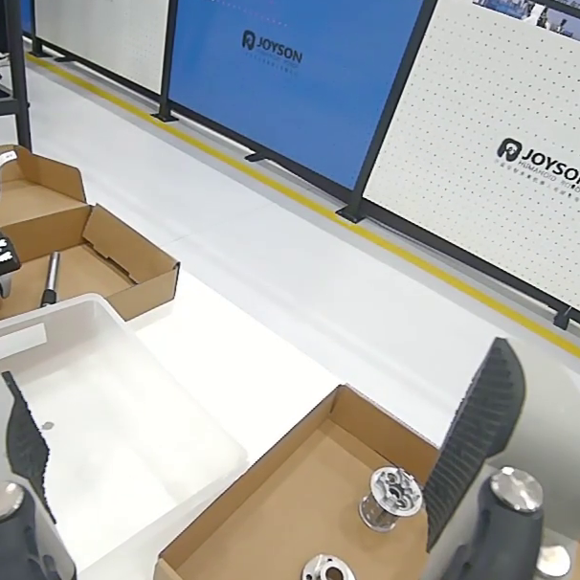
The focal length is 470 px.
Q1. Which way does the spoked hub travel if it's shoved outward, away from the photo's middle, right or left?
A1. right

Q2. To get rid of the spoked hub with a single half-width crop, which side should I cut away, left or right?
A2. right

